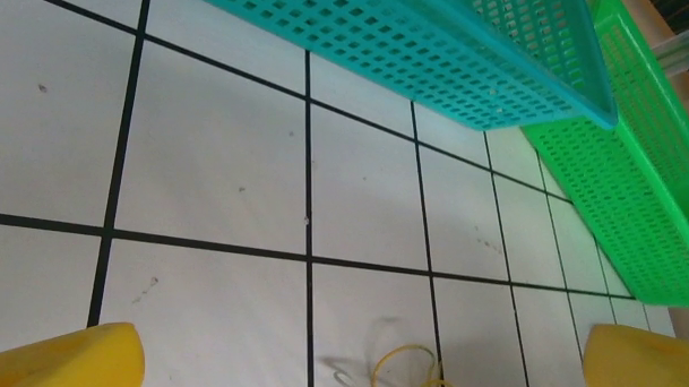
Would the part of the green basket at x=640, y=180 be in the half of this photo touching the neighbouring image if the neighbour went on the right?
yes
If you kept only the pixel columns with index below width / 2, would the part of the green basket at x=640, y=180 still be visible?
no
